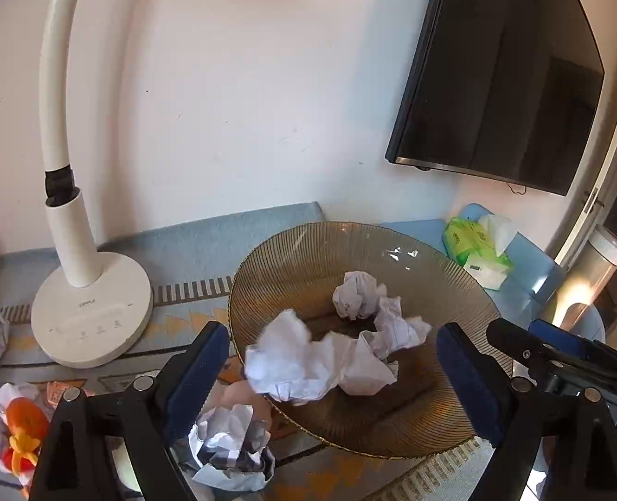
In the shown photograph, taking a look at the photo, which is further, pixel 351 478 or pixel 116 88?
pixel 116 88

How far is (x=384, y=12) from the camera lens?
265mm

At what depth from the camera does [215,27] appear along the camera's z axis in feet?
0.716

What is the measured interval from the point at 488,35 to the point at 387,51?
14.4cm

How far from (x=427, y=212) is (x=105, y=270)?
22.52 inches

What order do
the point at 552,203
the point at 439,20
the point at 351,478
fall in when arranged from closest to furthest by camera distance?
the point at 351,478 → the point at 439,20 → the point at 552,203

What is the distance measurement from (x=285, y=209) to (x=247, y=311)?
0.678ft

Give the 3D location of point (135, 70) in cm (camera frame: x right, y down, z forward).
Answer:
(-18.4, -18.3, 21.0)

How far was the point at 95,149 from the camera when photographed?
23.9 cm

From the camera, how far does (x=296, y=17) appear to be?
0.242 metres

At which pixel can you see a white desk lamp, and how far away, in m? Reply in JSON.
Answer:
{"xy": [92, 308], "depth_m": 0.224}

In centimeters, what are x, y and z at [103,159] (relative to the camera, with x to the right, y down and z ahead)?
(-23.4, -10.1, 25.0)

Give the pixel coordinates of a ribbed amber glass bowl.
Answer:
(435, 275)

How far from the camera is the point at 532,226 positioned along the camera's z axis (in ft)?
3.109

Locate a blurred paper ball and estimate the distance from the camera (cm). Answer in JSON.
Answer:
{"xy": [287, 359], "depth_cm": 14.5}

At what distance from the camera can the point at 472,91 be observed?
0.909ft

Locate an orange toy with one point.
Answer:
(25, 428)

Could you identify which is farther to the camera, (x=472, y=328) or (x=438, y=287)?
(x=438, y=287)

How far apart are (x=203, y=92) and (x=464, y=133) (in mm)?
327

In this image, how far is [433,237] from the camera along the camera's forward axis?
1.699 ft

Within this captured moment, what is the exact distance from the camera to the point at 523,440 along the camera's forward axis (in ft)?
0.134
